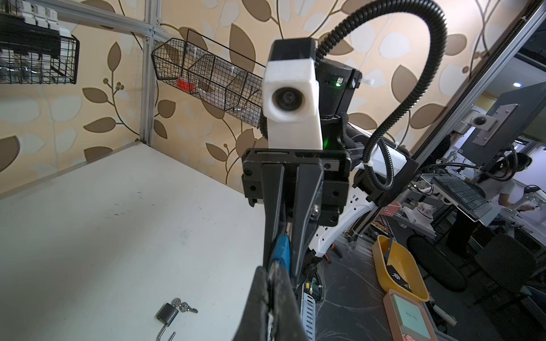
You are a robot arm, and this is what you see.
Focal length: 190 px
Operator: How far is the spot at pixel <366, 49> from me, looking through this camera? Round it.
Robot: 58cm
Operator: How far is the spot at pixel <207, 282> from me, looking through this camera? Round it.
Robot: 49cm
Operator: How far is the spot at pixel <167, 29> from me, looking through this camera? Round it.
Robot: 68cm
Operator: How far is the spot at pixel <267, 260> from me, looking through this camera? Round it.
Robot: 12cm
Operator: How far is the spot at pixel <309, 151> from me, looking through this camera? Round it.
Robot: 18cm
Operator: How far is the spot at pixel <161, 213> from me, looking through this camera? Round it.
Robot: 59cm
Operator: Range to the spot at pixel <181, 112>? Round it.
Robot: 80cm
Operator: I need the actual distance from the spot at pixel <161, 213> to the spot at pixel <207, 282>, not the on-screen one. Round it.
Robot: 25cm
